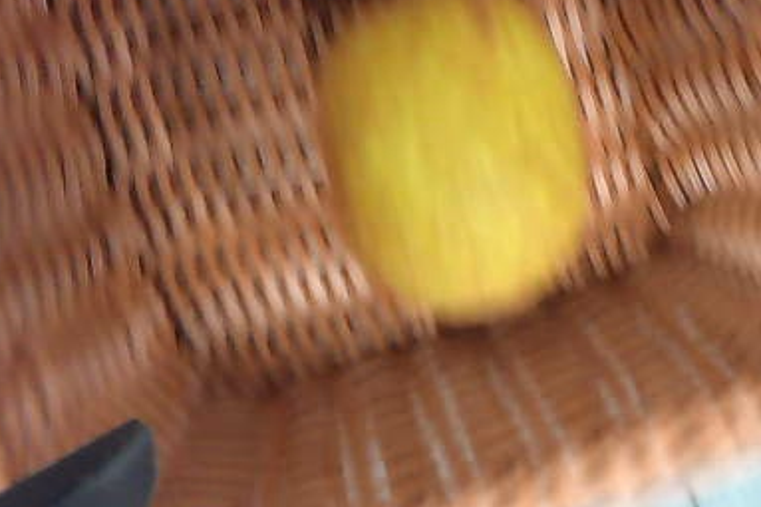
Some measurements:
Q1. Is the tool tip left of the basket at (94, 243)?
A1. no

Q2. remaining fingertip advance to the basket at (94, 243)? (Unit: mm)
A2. 87 mm.

